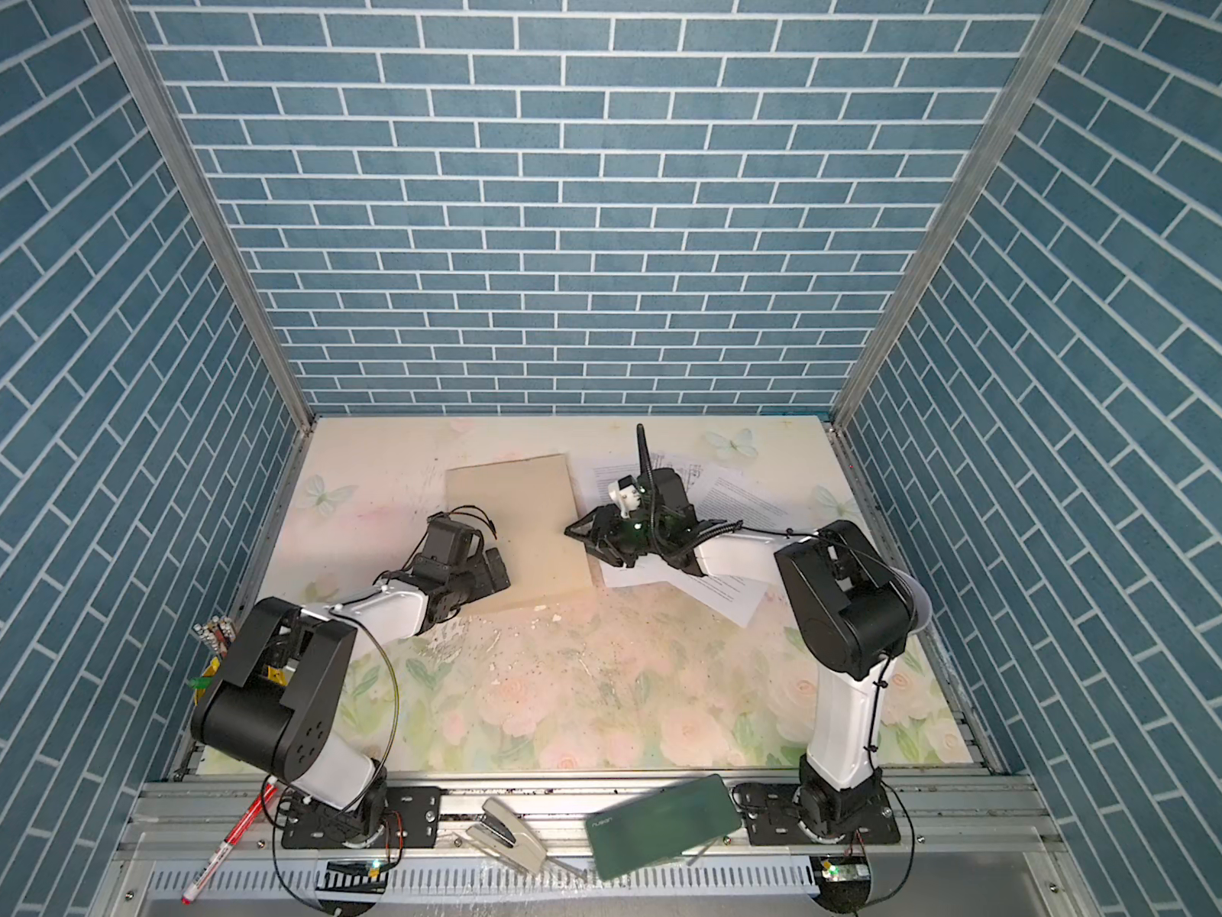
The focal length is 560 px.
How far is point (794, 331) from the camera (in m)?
1.115
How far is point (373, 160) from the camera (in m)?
0.867
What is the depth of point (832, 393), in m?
1.250
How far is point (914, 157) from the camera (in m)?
0.866
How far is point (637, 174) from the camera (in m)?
0.878
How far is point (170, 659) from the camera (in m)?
0.832
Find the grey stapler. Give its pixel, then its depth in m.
(500, 830), 0.724 m
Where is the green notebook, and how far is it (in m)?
(642, 831), 0.738 m
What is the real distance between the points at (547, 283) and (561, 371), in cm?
21.0
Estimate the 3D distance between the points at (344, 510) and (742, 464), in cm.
80.8
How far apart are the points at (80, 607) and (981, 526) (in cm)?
124.6
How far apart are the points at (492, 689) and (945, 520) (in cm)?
80.4
